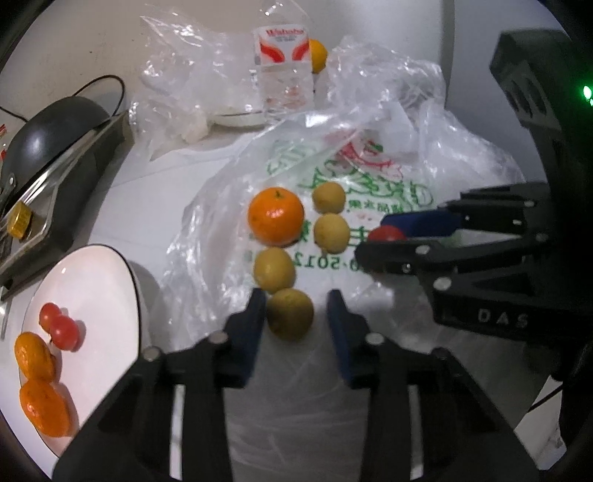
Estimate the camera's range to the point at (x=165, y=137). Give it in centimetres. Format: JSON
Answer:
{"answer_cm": 29}
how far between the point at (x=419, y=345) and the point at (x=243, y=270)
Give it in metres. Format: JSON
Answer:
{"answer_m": 0.12}
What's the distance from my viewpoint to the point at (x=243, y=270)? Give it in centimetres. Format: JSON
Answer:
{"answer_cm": 14}
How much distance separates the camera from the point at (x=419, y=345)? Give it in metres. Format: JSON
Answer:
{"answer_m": 0.11}
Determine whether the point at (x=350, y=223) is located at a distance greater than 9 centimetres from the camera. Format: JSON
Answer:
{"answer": true}
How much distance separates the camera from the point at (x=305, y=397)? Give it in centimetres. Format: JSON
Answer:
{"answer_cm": 9}
